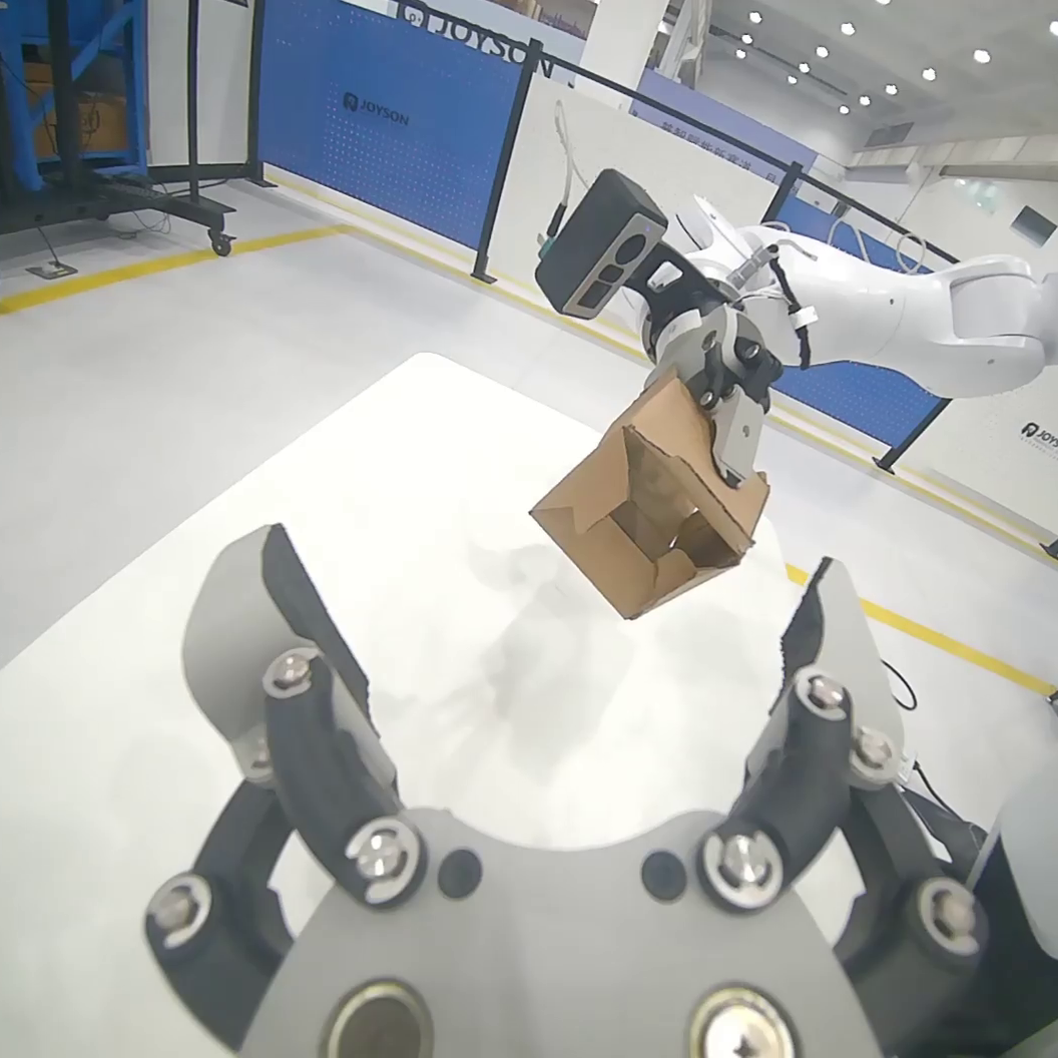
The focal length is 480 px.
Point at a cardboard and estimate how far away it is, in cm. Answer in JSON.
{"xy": [659, 519], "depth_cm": 24.5}
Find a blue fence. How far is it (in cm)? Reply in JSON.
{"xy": [375, 108], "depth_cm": 251.8}
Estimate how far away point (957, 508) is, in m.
2.99
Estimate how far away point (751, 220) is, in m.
2.48
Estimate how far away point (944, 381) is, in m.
0.42
